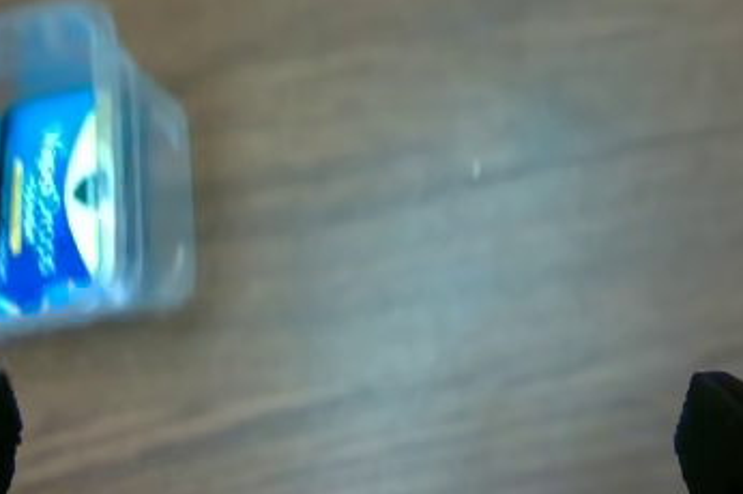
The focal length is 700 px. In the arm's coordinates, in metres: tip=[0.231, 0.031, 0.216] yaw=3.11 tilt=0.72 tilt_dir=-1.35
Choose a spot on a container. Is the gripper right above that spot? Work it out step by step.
Container: at (31, 59)
Going straight down, the gripper lands at: (451, 364)
Error right in the image ≈ -0.182 m
Error up in the image ≈ 0.136 m
Image right, in the arm's axes = (cos(yaw), sin(yaw)) = (cos(3.11), sin(3.11)) = (-1.000, 0.032)
Image up, in the arm's axes = (-sin(yaw), cos(yaw)) = (-0.032, -1.000)
Move = error right × image right + error up × image up = -0.182 × (-1.000, 0.032) + 0.136 × (-0.032, -1.000) = (0.178, -0.142) m
New position = tip + move = (0.231, 0.031) + (0.178, -0.142) = (0.409, -0.111) m
Length of the move = √(0.178² + (-0.142)²) = 0.228 m
Lined up (within 0.02 m)? 0.228 ≥ 0.02, so no
